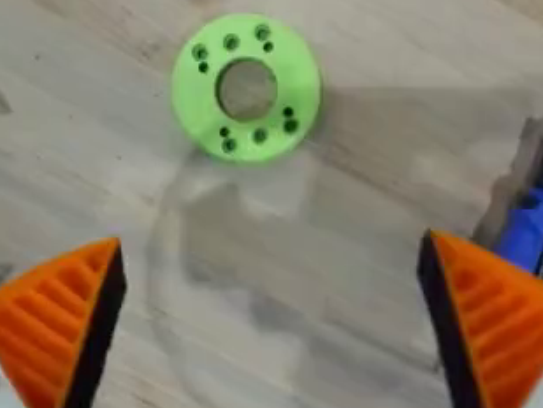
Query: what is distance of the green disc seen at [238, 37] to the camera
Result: Around 379 millimeters.
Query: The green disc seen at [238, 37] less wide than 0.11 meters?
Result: Yes.
